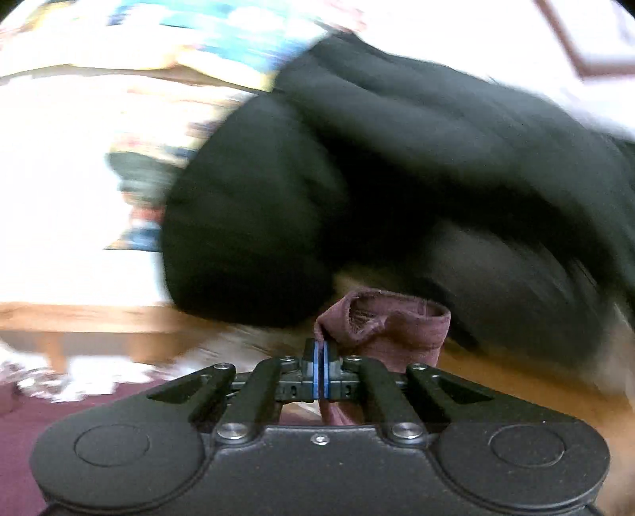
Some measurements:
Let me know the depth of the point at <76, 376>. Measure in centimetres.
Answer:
The camera is 39.7 centimetres from the point at <76, 376>.
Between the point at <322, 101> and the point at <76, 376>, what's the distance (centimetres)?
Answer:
About 60.6 centimetres.
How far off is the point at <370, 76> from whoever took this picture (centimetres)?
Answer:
Maybe 23.9 centimetres.
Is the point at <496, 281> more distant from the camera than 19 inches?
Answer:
no
